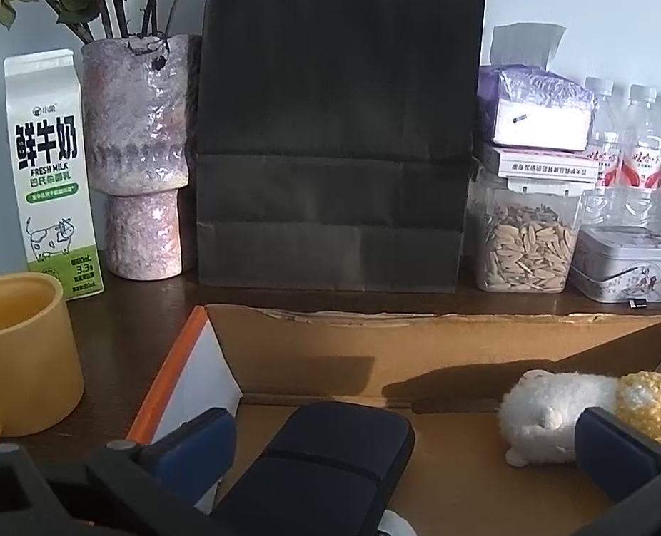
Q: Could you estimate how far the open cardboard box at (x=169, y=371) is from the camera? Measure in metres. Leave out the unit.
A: 0.250
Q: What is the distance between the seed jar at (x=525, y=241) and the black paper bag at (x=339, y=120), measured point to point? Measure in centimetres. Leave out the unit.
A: 20.8
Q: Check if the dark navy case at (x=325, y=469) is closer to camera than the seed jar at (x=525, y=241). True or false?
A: True
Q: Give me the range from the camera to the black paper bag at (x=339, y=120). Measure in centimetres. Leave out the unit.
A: 46.1
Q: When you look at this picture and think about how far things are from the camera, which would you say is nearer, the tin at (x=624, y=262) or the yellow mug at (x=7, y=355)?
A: yellow mug
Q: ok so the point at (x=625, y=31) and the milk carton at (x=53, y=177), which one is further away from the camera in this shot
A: point at (x=625, y=31)
